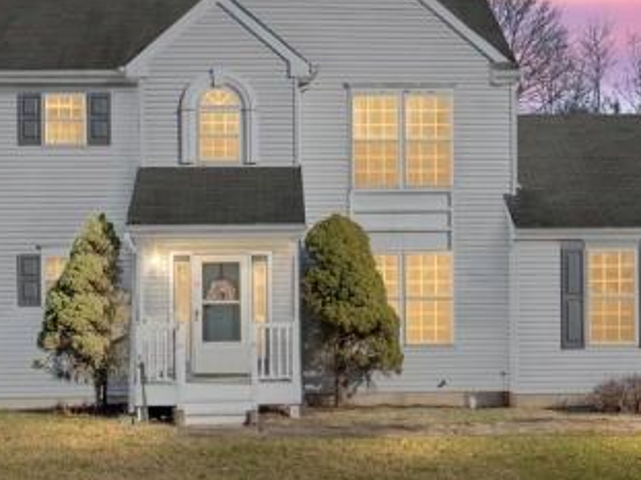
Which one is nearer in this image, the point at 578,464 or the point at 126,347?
the point at 578,464

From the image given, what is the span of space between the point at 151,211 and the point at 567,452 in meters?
6.99

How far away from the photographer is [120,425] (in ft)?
49.1

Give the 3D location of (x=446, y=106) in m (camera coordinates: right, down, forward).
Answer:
(2.08, -2.23, 17.36)

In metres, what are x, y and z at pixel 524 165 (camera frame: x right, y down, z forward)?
(3.62, -1.32, 18.62)

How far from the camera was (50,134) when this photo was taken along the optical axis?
16.9 metres

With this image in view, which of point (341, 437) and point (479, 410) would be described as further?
point (479, 410)

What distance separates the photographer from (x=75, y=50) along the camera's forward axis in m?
17.2

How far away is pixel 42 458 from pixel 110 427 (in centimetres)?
226

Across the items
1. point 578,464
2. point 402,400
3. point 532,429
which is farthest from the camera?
point 402,400

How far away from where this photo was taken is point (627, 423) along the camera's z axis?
49.7ft

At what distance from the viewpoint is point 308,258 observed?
16.7 meters

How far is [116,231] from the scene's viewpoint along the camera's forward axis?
54.7ft

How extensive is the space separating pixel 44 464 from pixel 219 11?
7.98 metres

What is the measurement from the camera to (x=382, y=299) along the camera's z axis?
16.3 metres

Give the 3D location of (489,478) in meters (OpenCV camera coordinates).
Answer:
(1.81, 2.57, 11.30)

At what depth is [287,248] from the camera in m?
16.3

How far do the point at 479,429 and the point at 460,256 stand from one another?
3.62 metres

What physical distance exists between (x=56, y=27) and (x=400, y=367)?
8280 millimetres

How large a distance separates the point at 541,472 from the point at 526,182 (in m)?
7.63

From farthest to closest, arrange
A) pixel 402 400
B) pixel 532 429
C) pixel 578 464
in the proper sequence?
pixel 402 400 > pixel 532 429 > pixel 578 464

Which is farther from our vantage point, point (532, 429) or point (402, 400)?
point (402, 400)

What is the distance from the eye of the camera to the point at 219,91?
16.9m
